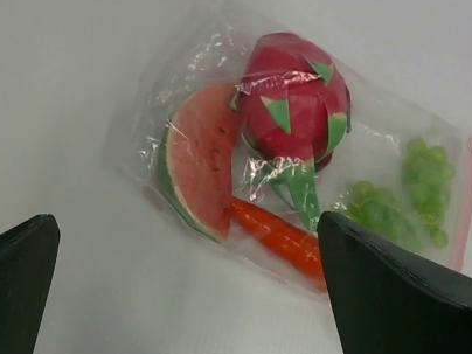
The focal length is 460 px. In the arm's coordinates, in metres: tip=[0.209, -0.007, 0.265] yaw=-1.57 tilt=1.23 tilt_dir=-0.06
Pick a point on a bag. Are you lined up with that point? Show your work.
Bag: pixel (178, 90)
Going straight down, the gripper lands at: (143, 291)
Offset right in the picture ~ 0.027 m
Offset up in the picture ~ 0.190 m
Picture right, in the arm's axes = (cos(yaw), sin(yaw)) = (cos(-1.57), sin(-1.57)) = (0.001, -1.000)
Picture up, in the arm's axes = (-sin(yaw), cos(yaw)) = (1.000, 0.001)
Move = offset right * picture right + offset up * picture up = 0.027 * (0.001, -1.000) + 0.190 * (1.000, 0.001) = (0.190, -0.027) m
New position = tip + move = (0.209, -0.007) + (0.190, -0.027) = (0.399, -0.034) m
Length of the move = sqrt(0.190**2 + (-0.027)**2) = 0.192 m
Lined up (within 0.02 m)? 0.192 >= 0.02, so no
